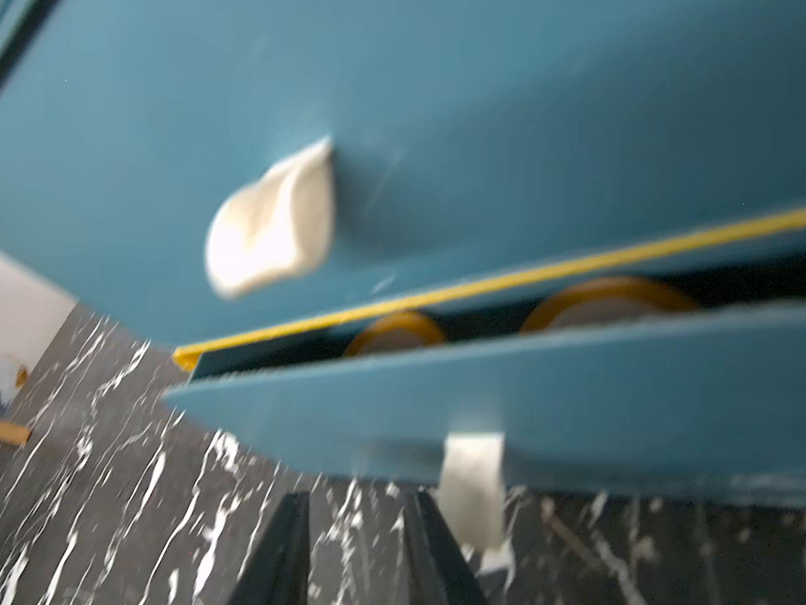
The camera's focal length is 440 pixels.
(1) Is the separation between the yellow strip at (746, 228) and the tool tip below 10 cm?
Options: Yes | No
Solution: Yes
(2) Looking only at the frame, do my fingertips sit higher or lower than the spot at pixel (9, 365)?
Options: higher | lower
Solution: lower
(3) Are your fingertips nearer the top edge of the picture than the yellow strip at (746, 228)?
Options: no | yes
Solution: no
